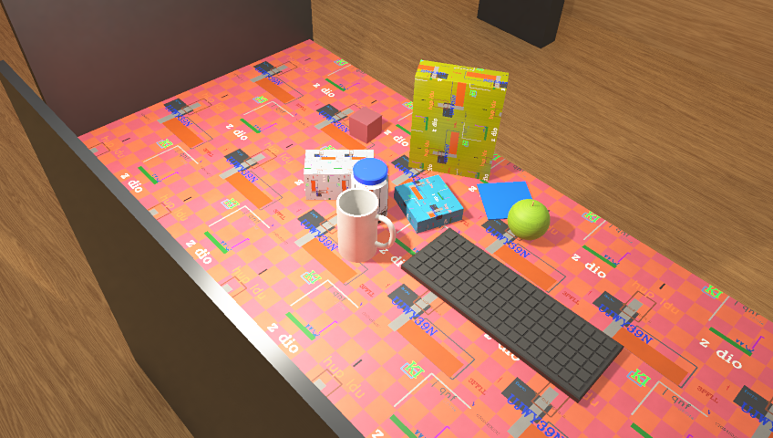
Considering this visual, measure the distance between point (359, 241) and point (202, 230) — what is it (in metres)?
0.302

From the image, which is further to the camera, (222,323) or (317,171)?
(317,171)

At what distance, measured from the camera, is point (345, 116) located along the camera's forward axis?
54.47 inches

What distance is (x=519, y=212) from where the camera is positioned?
1.094 metres

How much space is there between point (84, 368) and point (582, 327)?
1495 millimetres

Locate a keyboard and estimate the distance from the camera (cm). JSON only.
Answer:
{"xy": [514, 313], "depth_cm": 99.5}

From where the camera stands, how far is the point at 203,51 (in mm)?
1409

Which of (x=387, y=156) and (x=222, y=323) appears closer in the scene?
(x=222, y=323)

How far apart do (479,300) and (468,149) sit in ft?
1.082

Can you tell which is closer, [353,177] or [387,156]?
[353,177]

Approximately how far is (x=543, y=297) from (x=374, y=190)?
0.339m

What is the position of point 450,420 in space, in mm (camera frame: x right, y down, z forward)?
(92, 287, 880)

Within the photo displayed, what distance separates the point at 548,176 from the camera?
249.3 cm

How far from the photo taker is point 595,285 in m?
1.063

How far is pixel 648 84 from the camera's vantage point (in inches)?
117.90

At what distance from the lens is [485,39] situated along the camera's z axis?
10.665ft

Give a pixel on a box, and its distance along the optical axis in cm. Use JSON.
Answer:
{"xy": [456, 119], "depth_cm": 115.8}

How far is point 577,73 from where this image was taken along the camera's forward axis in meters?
3.045

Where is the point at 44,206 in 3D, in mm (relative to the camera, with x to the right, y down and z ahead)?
(-1270, -46, 2287)
